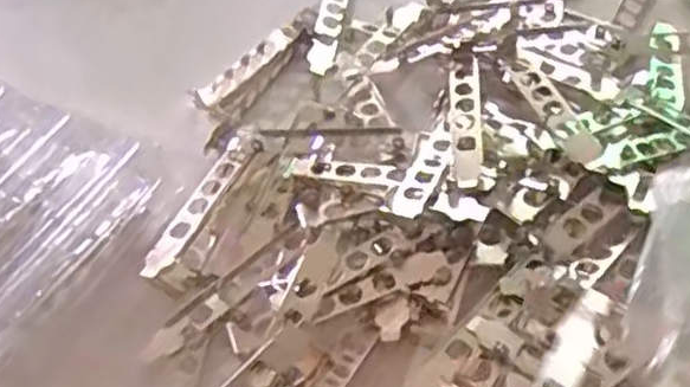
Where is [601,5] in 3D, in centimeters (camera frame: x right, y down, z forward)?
(19.0, -13.9, 57.3)

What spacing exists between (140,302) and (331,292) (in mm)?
106

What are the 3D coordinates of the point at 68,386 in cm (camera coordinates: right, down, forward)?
(-14.1, 9.8, 40.5)

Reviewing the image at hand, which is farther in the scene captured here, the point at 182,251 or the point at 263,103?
the point at 263,103

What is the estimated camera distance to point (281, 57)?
0.570 m

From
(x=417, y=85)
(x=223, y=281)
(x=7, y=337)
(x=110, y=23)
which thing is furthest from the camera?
(x=110, y=23)

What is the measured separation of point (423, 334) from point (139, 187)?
0.185 m

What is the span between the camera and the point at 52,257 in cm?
42.4

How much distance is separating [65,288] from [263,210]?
0.119 meters

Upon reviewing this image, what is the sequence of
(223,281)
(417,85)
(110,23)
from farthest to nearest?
(110,23), (417,85), (223,281)

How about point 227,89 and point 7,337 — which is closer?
point 7,337

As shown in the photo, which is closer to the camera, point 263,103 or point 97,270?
point 97,270

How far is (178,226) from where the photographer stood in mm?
460

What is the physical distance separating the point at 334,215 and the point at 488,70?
17.0 centimetres

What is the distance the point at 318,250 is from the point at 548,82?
17.8 centimetres

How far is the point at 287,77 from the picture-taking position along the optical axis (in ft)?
1.825

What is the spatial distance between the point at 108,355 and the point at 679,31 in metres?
0.428

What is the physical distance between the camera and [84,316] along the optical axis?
0.421 metres

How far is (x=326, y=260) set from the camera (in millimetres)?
430

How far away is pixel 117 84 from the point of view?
0.624 m

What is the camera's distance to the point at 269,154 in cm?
49.2

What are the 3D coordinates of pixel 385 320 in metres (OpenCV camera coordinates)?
(0.021, 0.066, 0.407)

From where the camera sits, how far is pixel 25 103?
51.1 centimetres
